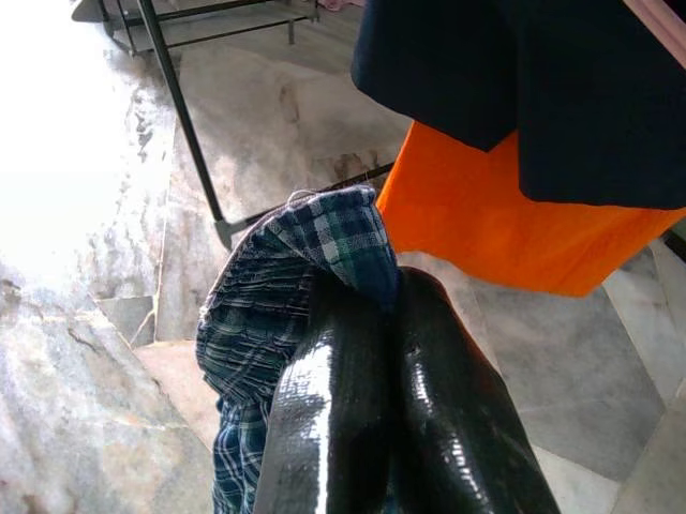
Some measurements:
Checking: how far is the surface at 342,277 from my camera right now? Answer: 3.0 inches
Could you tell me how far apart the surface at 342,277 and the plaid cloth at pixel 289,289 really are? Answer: 1.0 inches
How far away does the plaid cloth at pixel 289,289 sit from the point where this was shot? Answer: 3.8 inches
